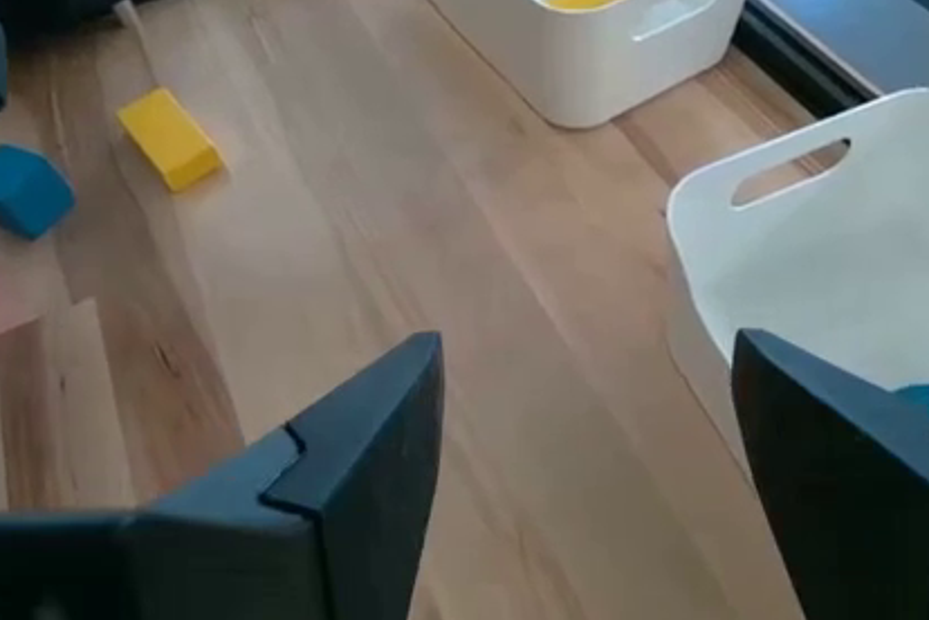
Is it untrue that the blue cube located at [12, 185] is not left of the yellow block located at [162, 129]?
yes
After a quarter turn clockwise, is the blue cube located at [12, 185] above or below the yellow block located at [162, 129]?
above
